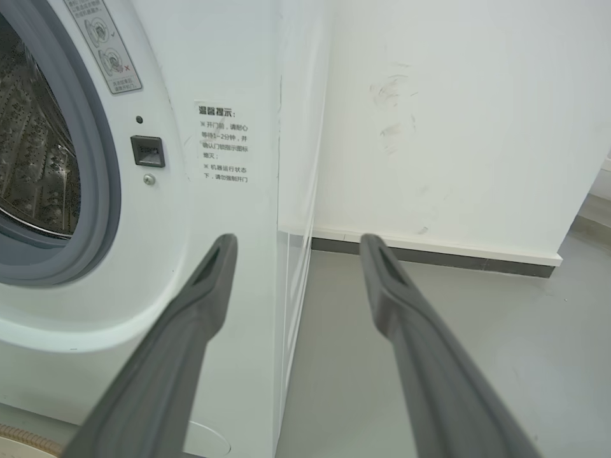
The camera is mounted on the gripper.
Along the optical axis, what's the offset from the washing machine at pixel x=156, y=254 to the white wall at pixel x=462, y=127? Measure in mm. Tell me briefly. Answer: Around 468mm, I think.
What's the depth to the point at x=114, y=125? Measure in mm. Tell me briefly. Answer: Roughly 218mm from the viewpoint.
Order the point at x=554, y=307 and the point at x=248, y=78 by distance to the camera: which is closest? Tell me briefly. Answer: The point at x=248, y=78 is closer.
please estimate depth for the point at x=420, y=390
Measure in mm. Tell me briefly. Answer: 67mm, roughly.
For the point at x=429, y=318 and the point at x=452, y=146, whose distance to the camera is larger? Tell me briefly. Answer: The farther one is the point at x=452, y=146.
What depth would a depth sensor at the camera report for the point at x=530, y=305? Measure in mm. Tell me briefly. Answer: Approximately 819mm.
